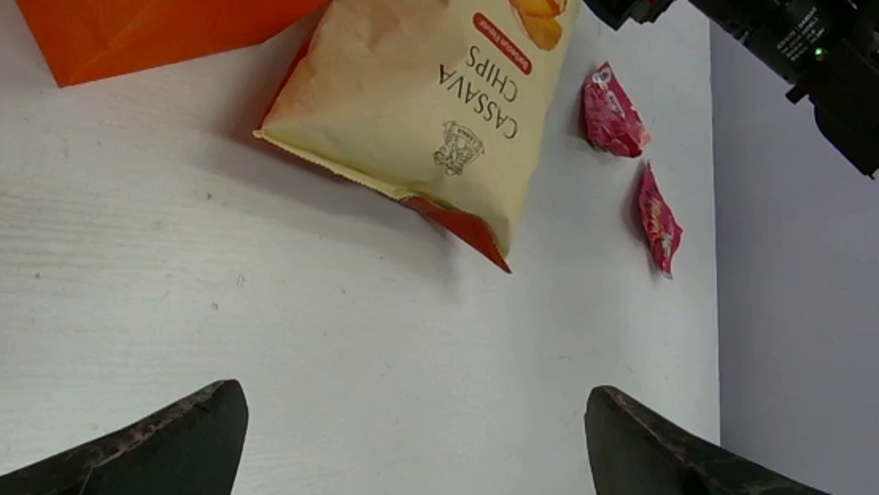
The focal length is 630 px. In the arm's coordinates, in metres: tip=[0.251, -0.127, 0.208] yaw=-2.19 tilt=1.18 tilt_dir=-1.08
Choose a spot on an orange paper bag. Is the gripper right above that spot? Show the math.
Orange paper bag: at (113, 7)
Where the gripper would land: (114, 391)
Offset right in the picture ≈ -0.034 m
Offset up in the picture ≈ 0.135 m
Picture right, in the arm's axes = (cos(yaw), sin(yaw)) = (cos(-2.19), sin(-2.19)) = (-0.580, -0.814)
Picture up, in the arm's axes = (-sin(yaw), cos(yaw)) = (0.814, -0.580)
Move = offset right · picture right + offset up · picture up = -0.034 · (-0.580, -0.814) + 0.135 · (0.814, -0.580) = (0.130, -0.051) m
Goal = tip + move = (0.251, -0.127) + (0.130, -0.051) = (0.381, -0.178) m
Distance to move = √(0.130² + (-0.051)²) = 0.140 m
Lined up (within 0.02 m)? 0.140 ≥ 0.02, so no
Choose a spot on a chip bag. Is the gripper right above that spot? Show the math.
Chip bag: at (420, 89)
Where the gripper would land: (114, 391)
Offset right in the picture ≈ 0.112 m
Offset up in the picture ≈ 0.153 m
Picture right, in the arm's axes = (cos(yaw), sin(yaw)) = (cos(-2.19), sin(-2.19)) = (-0.580, -0.814)
Picture up, in the arm's axes = (-sin(yaw), cos(yaw)) = (0.814, -0.580)
Move = offset right · picture right + offset up · picture up = 0.112 · (-0.580, -0.814) + 0.153 · (0.814, -0.580) = (0.060, -0.180) m
Goal = tip + move = (0.251, -0.127) + (0.060, -0.180) = (0.311, -0.307) m
Distance to move = √(0.060² + (-0.180)²) = 0.190 m
Lined up (within 0.02 m)? 0.190 ≥ 0.02, so no
